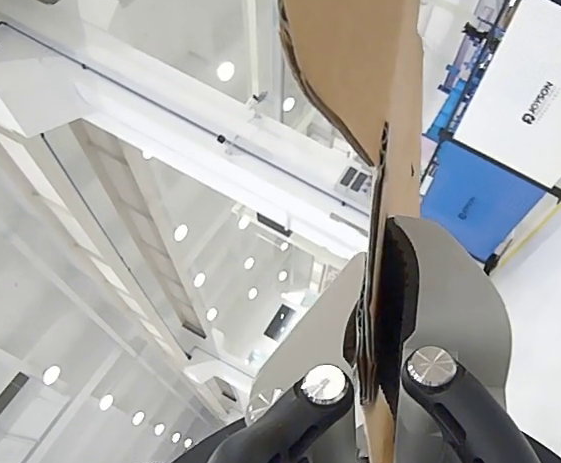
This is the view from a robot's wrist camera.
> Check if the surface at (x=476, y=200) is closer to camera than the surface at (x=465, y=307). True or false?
False.
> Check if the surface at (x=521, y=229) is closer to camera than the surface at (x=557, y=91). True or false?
False.
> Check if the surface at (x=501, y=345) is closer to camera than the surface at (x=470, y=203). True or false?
True.
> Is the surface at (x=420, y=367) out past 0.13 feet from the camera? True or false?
True.
